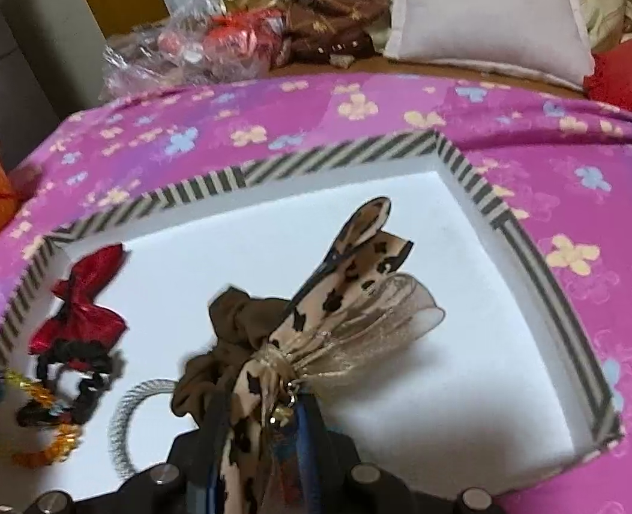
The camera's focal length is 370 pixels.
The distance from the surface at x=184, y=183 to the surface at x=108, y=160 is 27.8 cm.
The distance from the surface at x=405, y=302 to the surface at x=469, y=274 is 9.6 cm.
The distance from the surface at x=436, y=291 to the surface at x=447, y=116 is 21.8 cm.
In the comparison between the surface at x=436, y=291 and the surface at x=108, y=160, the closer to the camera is the surface at x=436, y=291.
